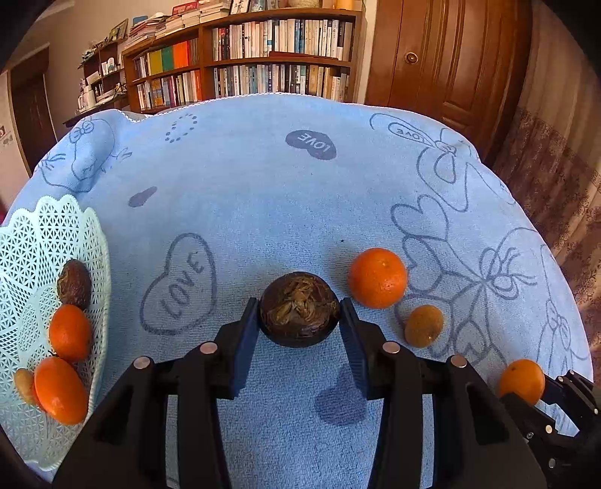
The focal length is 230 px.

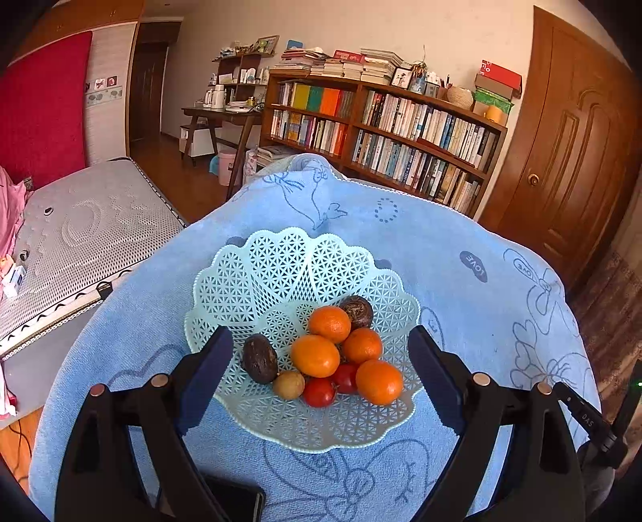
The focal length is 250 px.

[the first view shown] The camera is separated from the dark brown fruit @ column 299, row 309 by 10.5 cm.
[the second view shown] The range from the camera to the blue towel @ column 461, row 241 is 45.5 cm.
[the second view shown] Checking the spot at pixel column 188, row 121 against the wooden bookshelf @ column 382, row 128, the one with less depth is the wooden bookshelf @ column 382, row 128.
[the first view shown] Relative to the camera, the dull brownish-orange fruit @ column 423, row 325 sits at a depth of 11.8 cm.
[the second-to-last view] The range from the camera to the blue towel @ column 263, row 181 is 21.9 cm.
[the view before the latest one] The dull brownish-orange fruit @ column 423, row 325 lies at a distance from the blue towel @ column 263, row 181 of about 18.6 cm.
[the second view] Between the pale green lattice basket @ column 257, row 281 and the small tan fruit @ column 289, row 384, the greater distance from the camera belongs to the pale green lattice basket.
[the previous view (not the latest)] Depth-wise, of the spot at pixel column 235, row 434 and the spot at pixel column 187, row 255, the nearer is the spot at pixel column 235, row 434.
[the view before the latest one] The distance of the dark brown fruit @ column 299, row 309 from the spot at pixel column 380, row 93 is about 128.0 cm.
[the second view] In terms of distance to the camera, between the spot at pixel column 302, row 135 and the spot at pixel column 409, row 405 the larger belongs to the spot at pixel column 302, row 135.
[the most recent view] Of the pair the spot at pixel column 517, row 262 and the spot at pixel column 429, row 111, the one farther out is the spot at pixel column 429, row 111.
